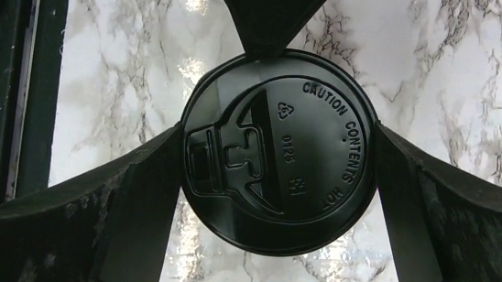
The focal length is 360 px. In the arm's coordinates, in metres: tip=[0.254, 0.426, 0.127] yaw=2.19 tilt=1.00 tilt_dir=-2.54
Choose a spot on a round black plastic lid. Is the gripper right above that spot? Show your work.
Round black plastic lid: at (278, 175)
Spot straight below the gripper: (278, 137)
Gap right in the picture ~ 0.000 m
Gap up in the picture ~ -0.015 m
Picture right, in the arm's axes = (cos(yaw), sin(yaw)) = (cos(2.19), sin(2.19)) = (-0.580, 0.814)
Picture up, in the arm's axes = (-sin(yaw), cos(yaw)) = (-0.814, -0.580)
Move = gap right * picture right + gap up * picture up = 0.000 * (-0.580, 0.814) + (-0.015) * (-0.814, -0.580) = (0.012, 0.009) m
Goal = tip + move = (0.254, 0.426) + (0.012, 0.009) = (0.266, 0.435) m
Length of the move = sqrt(0.012**2 + 0.009**2) = 0.015 m
Lined up (within 0.02 m)? 0.015 < 0.02, so yes
